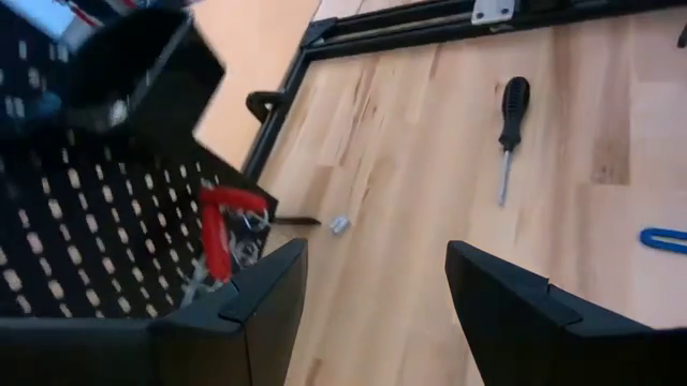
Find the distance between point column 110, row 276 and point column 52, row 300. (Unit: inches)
Estimated: 1.5 in.
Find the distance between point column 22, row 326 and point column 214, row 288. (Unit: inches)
Estimated: 13.6 in.
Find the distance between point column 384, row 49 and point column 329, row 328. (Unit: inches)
Estimated: 16.4 in.
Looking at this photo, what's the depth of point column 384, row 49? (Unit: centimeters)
54.4 cm.
